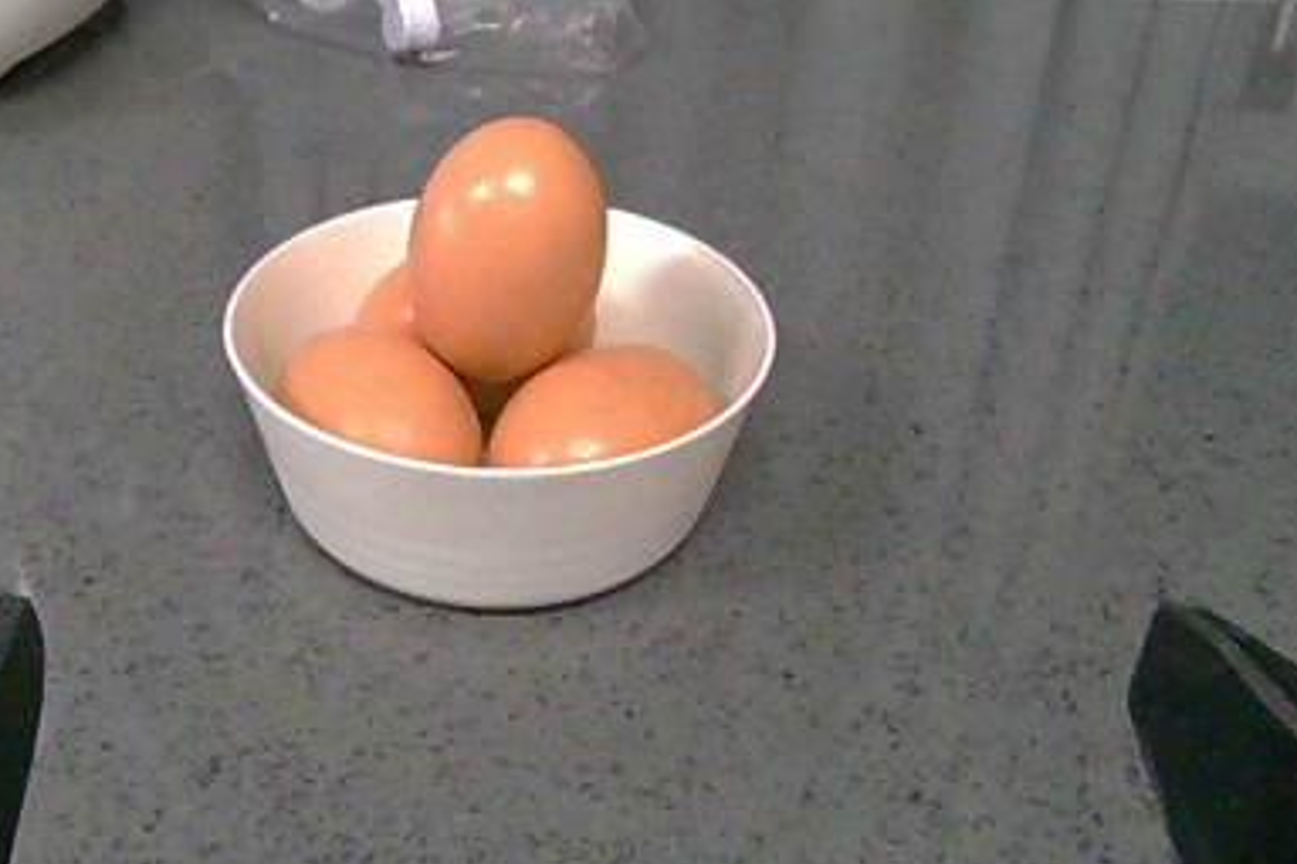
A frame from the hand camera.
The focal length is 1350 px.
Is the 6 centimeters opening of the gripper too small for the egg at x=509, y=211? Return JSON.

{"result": false}

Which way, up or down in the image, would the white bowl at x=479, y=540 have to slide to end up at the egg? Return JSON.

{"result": "up"}

